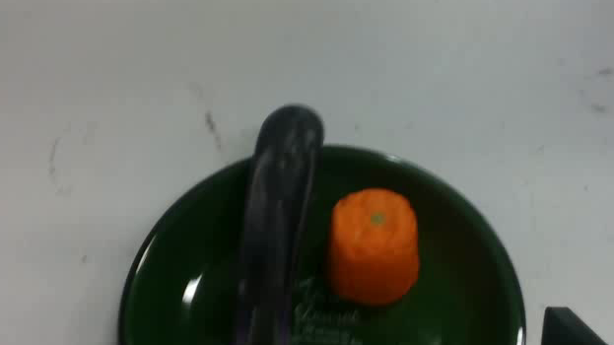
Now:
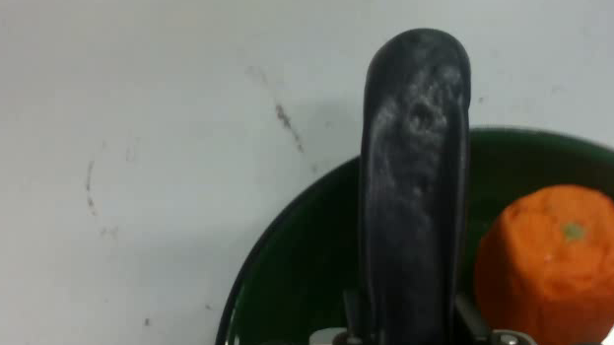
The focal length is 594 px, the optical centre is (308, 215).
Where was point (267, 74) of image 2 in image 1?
[203, 89]
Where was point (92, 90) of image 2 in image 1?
[64, 85]
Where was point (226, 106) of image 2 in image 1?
[167, 110]
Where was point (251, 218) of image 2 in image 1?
[173, 195]
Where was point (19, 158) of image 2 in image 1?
[0, 131]
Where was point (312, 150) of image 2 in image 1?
[227, 150]
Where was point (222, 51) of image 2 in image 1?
[171, 67]
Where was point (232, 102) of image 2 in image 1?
[172, 107]
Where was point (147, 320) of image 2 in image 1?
[83, 260]
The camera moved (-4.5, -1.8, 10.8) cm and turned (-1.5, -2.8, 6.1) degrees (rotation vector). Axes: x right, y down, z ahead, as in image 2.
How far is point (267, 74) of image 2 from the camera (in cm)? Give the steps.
Match in image 1: (203, 89)
Lens distortion: small
Without the rotation = (203, 89) rotated by (1.5, 2.8, -6.1) degrees = (219, 84)
Parallax in x = 219 − 267 = -48 px
Pixels from centre = 219 − 308 = -89 px
Depth = (focal length × move right − pixels from centre × move ahead) ÷ parallax = (594 × (-4.5) − (-89) × 10.8) ÷ (-48) = (-2673 − (-961.2)) ÷ (-48) = -1711.8 ÷ (-48) = 35.7 cm
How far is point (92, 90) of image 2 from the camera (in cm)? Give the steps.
Match in image 1: (64, 85)
Lens distortion: small
Without the rotation = (64, 85) rotated by (1.5, 2.8, -6.1) degrees = (83, 96)
Parallax in x = 83 − 92 = -9 px, too small to triangulate
Depth by eye ≈ 37.2 cm
